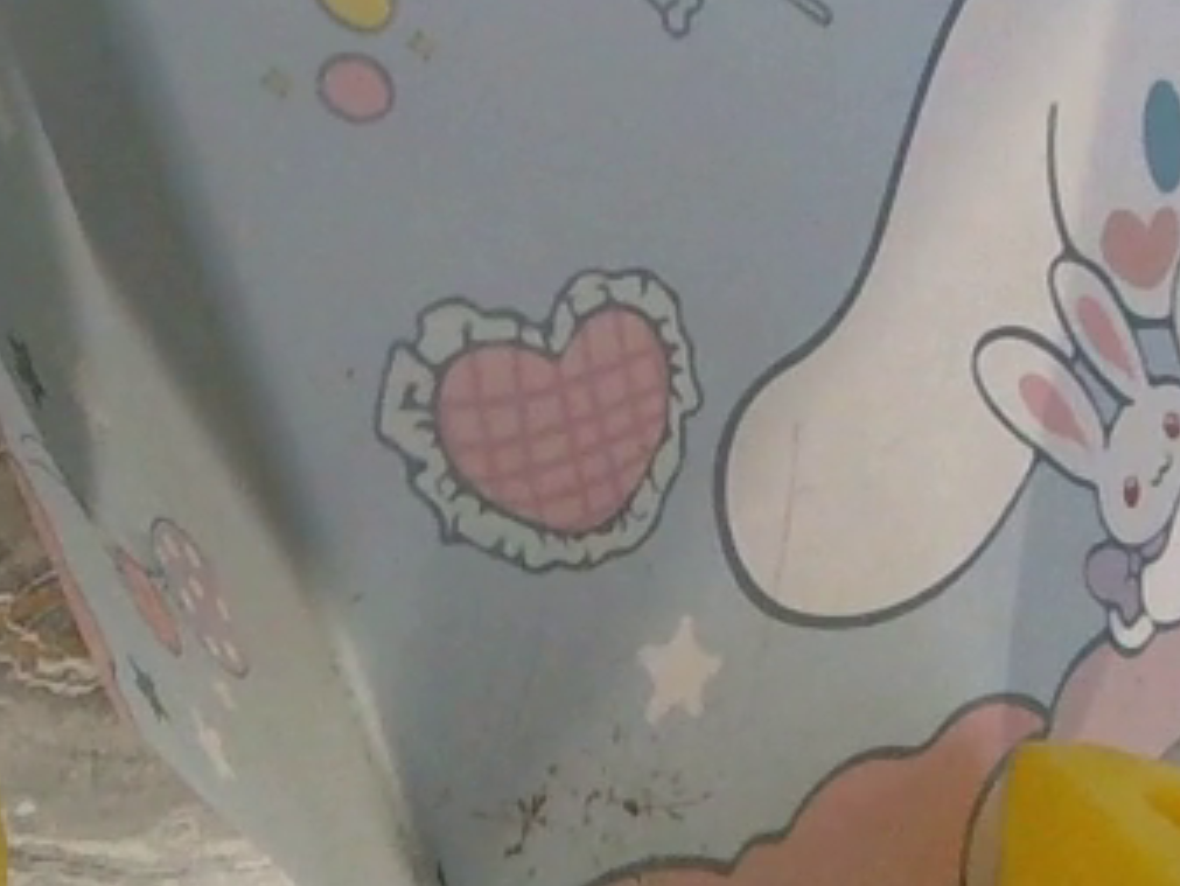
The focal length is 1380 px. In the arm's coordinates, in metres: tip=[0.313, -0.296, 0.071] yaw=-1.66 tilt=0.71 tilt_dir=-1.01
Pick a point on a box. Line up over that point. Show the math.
Box: pixel (723, 110)
Going straight down, the gripper lands at: (491, 823)
Error right in the image ≈ 0.001 m
Error up in the image ≈ 0.046 m
Image right, in the arm's axes = (cos(yaw), sin(yaw)) = (cos(-1.66), sin(-1.66)) = (-0.089, -0.996)
Image up, in the arm's axes = (-sin(yaw), cos(yaw)) = (0.996, -0.089)
Move = error right × image right + error up × image up = 0.001 × (-0.089, -0.996) + 0.046 × (0.996, -0.089) = (0.046, -0.005) m
Goal = tip + move = (0.313, -0.296) + (0.046, -0.005) = (0.359, -0.301) m
Length of the move = √(0.046² + (-0.005)²) = 0.046 m
Lined up before moving (within 0.02 m)? 0.046 ≥ 0.02, so no
